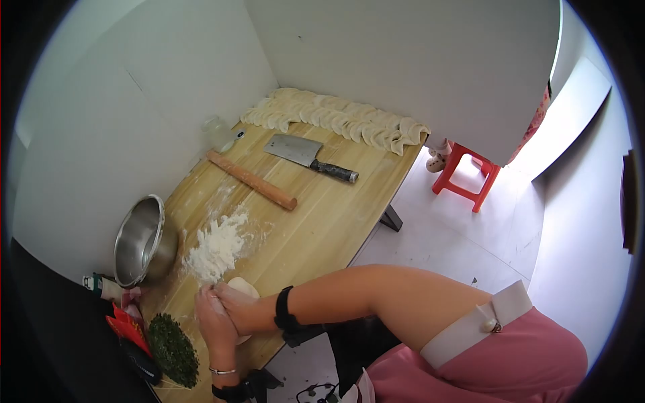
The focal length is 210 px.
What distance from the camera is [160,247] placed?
1.380 ft

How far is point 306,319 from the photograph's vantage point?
261 millimetres

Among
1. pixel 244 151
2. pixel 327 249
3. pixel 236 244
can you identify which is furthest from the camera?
pixel 244 151

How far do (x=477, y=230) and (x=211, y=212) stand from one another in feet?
4.31

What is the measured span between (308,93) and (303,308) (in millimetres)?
626

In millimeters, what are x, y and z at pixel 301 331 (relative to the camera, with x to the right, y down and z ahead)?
(-33, 218, 296)

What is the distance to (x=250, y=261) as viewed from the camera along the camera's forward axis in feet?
1.36

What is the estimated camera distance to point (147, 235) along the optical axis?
0.48 m

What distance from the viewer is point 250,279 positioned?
396 mm

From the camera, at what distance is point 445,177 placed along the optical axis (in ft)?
3.28

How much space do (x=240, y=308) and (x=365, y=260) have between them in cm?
83.3

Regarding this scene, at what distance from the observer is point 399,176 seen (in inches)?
17.42

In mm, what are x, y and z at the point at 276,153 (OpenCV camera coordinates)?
(-123, -131, 547)

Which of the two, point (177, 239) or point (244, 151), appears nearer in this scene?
point (177, 239)

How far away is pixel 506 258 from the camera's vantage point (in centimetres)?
80.7

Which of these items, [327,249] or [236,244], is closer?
[327,249]

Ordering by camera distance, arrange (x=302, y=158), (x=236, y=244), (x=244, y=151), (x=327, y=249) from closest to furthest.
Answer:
(x=327, y=249) < (x=236, y=244) < (x=302, y=158) < (x=244, y=151)

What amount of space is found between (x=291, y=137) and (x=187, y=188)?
1.241 ft

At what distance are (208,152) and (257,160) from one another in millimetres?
204

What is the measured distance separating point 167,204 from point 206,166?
198 millimetres

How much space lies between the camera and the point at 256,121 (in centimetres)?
63.5

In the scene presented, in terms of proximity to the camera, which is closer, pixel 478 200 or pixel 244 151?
pixel 244 151

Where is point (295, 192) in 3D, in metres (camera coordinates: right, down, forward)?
(-0.060, -0.020, 0.472)
